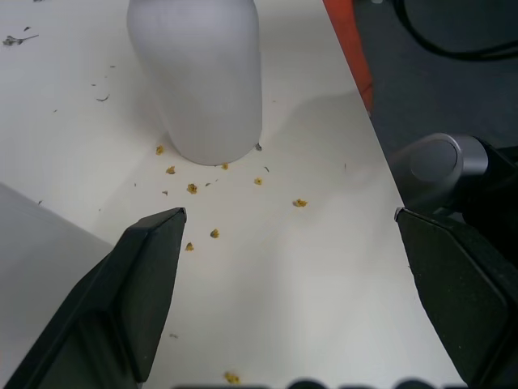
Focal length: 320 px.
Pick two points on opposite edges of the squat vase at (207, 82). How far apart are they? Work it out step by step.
Physical size ~ 6.9 cm
Endpoints: (151, 82), (261, 82)
Size in the image = 261 - 151 = 110 px
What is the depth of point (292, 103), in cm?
27.4
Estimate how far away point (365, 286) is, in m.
0.192
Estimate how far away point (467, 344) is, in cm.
7.0
